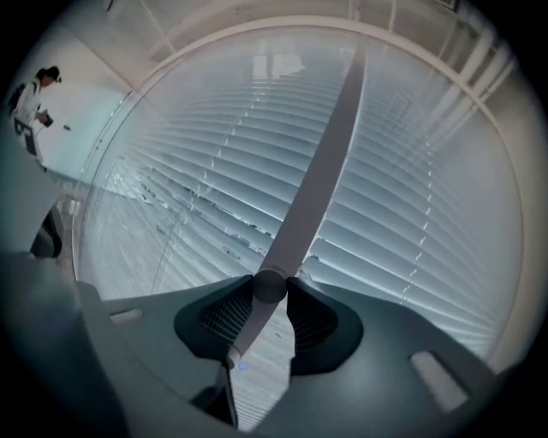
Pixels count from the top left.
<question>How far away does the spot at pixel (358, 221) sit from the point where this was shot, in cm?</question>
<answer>Around 14.0 cm.</answer>
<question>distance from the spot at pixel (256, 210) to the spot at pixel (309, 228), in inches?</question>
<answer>~3.1 in</answer>
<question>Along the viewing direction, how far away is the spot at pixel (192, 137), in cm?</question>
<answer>It's roughly 22.5 cm from the lens.</answer>
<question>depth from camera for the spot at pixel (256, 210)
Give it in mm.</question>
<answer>Around 165 mm.</answer>
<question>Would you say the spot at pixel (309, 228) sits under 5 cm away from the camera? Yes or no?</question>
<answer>No.</answer>
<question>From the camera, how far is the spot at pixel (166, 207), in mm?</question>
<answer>It's about 208 mm away.</answer>
